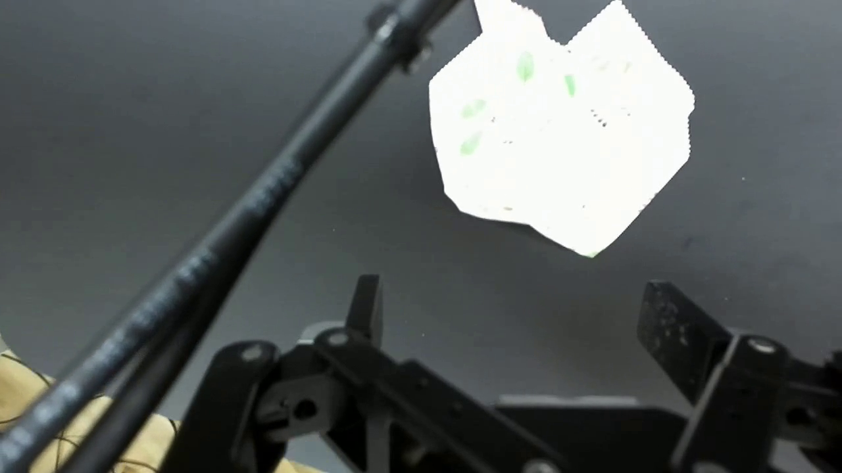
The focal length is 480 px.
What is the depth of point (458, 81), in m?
0.32
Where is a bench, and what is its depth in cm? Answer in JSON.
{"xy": [164, 125], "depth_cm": 36.2}
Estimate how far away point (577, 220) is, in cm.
34.1
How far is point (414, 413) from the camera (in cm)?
8.4
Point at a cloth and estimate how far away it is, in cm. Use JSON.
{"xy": [559, 144], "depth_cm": 32.2}
